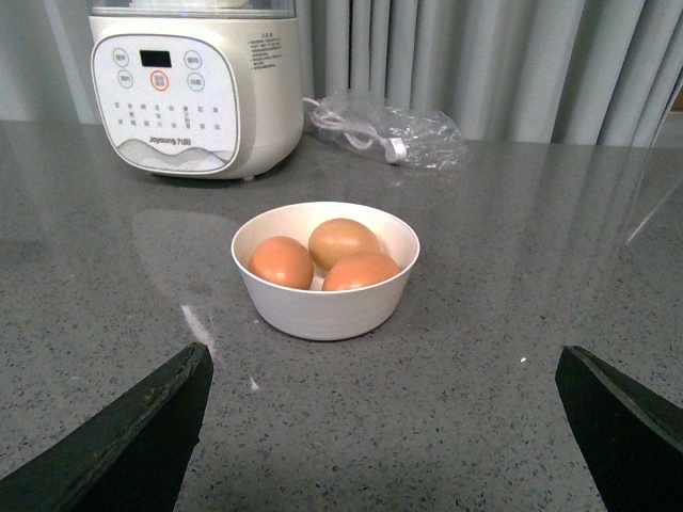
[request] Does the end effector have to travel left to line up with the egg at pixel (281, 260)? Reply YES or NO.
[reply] YES
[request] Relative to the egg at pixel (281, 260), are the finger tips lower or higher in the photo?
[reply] In the photo, the finger tips appear lower than the egg at pixel (281, 260).
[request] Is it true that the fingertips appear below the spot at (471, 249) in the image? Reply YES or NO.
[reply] YES.
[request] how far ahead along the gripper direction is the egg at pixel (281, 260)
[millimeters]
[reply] 152 millimeters ahead.
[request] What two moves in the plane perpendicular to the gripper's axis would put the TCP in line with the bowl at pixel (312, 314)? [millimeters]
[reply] Shift 25 millimeters to the left and 74 millimeters down.
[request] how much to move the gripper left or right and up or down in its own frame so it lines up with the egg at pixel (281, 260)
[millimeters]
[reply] To line the gripper up with the egg at pixel (281, 260) in its own frame, it should move 46 millimeters to the left and 62 millimeters down.
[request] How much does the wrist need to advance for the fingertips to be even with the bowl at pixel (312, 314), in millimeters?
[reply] 114 millimeters more.
